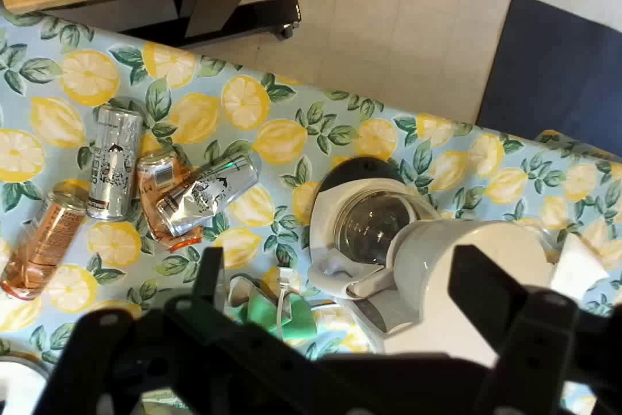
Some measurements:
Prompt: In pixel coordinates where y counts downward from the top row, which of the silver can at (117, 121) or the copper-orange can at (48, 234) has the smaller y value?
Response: the silver can

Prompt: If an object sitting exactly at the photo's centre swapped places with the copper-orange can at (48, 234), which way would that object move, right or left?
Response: left

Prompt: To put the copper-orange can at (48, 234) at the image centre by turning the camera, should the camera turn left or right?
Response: left

